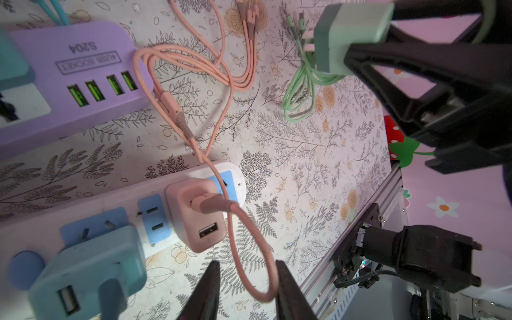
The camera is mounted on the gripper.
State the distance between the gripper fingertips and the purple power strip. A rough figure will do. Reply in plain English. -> Distance from the fingertips to the purple power strip: 0.16 m.
